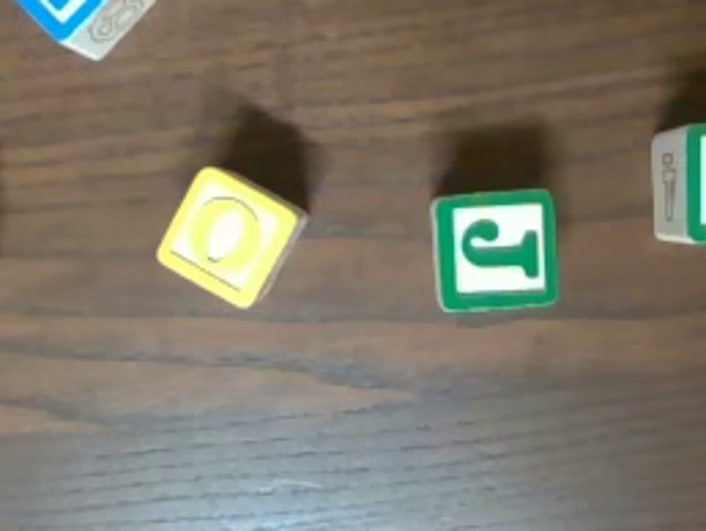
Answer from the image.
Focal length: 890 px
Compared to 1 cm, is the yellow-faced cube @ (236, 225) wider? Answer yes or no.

yes

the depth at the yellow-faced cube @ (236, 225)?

237 mm

